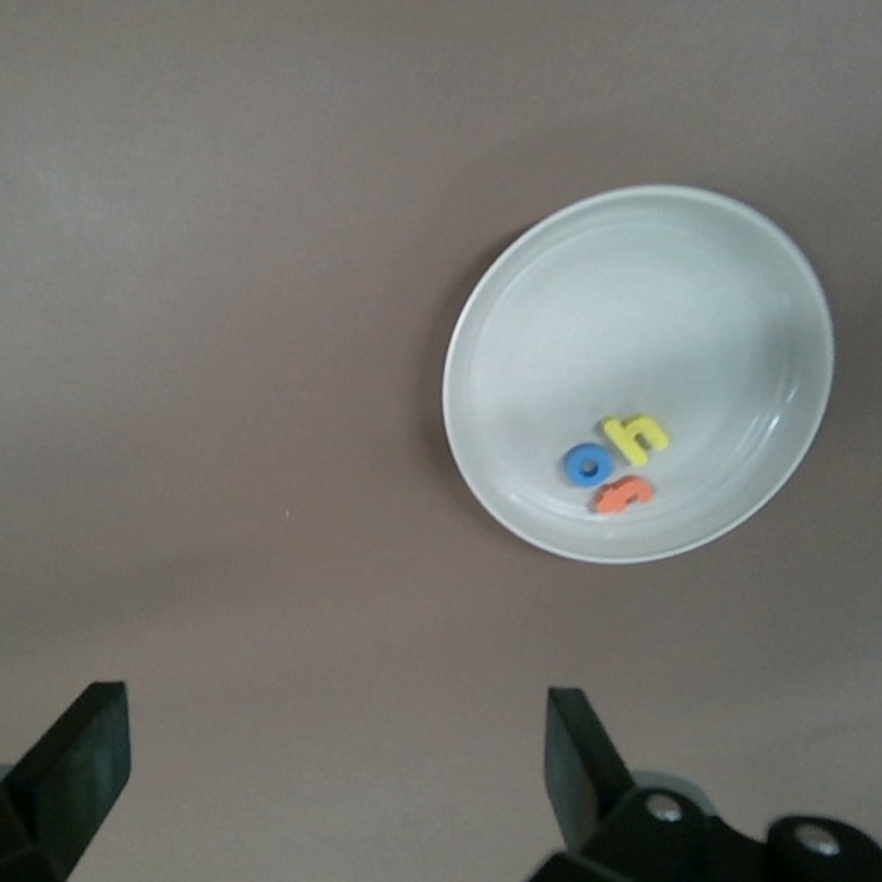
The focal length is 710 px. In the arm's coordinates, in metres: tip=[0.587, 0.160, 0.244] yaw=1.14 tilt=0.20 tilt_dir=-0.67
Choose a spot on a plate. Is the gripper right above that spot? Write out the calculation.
Plate: at (662, 304)
Spot straight below the gripper: (386, 416)
Gap right in the picture: about 0.144 m
Gap up in the picture: about 0.062 m
Picture right, in the arm's axes = (cos(yaw), sin(yaw)) = (cos(1.14), sin(1.14)) = (0.418, 0.909)
Picture up, in the arm's axes = (-sin(yaw), cos(yaw)) = (-0.909, 0.418)
Move = gap right * picture right + gap up * picture up = 0.144 * (0.418, 0.909) + 0.062 * (-0.909, 0.418) = (0.004, 0.157) m
Goal = tip + move = (0.587, 0.160) + (0.004, 0.157) = (0.591, 0.317) m
Distance to move = sqrt(0.004^2 + 0.157^2) = 0.157 m
Lined up (within 0.02 m)? 0.157 >= 0.02, so no
